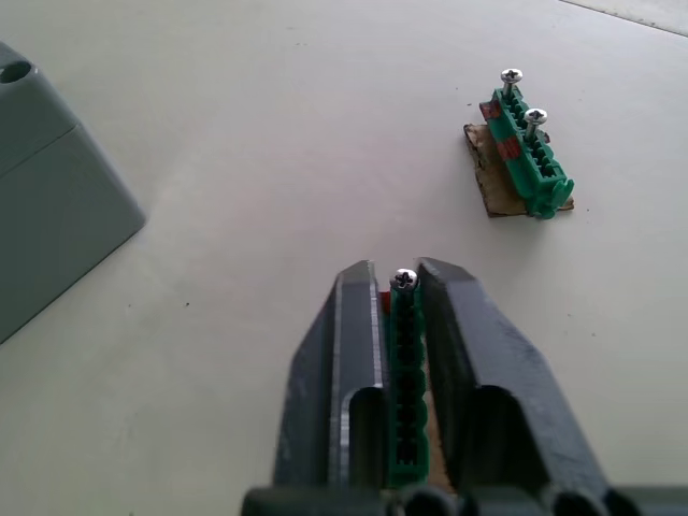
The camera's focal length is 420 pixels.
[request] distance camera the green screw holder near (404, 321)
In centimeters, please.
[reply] 9.8 cm
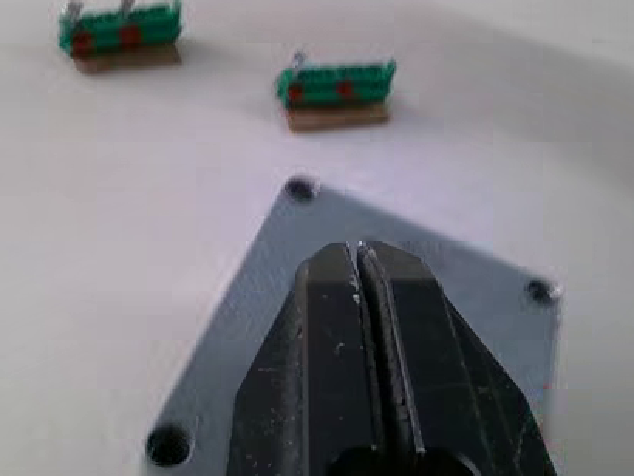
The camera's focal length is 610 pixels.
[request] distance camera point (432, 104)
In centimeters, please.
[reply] 26.5 cm
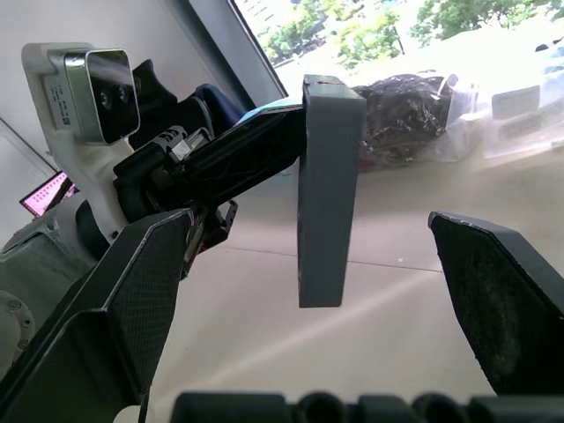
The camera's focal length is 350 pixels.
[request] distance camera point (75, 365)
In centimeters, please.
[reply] 6.0 cm
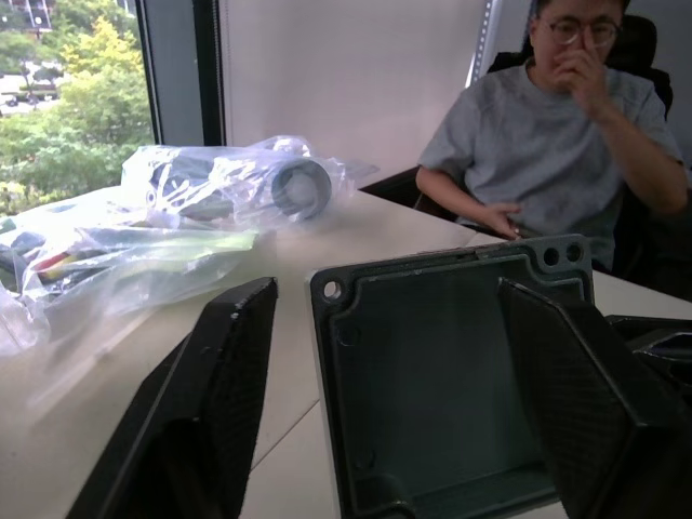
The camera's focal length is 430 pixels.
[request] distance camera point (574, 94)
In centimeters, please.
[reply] 82.2 cm
